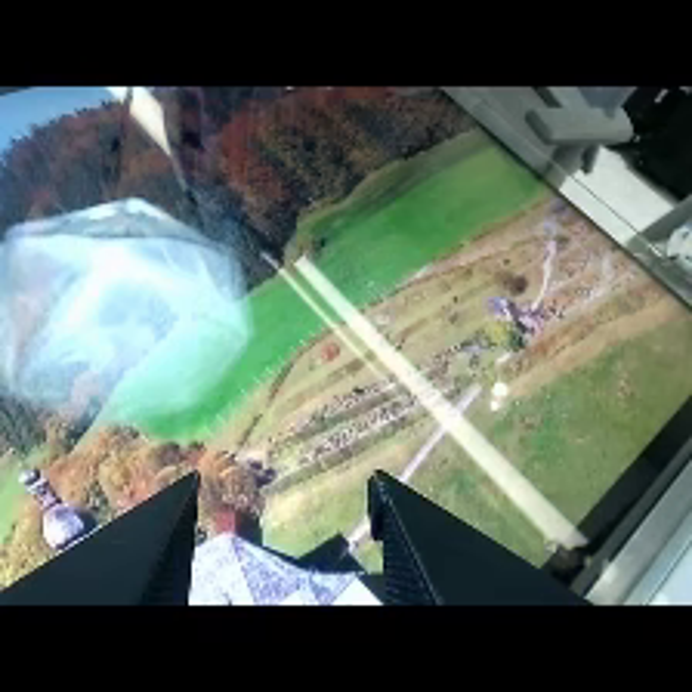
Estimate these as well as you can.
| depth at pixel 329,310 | 85 centimeters |
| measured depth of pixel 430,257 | 95 centimeters |
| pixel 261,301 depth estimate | 83 centimeters |
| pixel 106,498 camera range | 66 centimeters |
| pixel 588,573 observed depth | 75 centimeters |
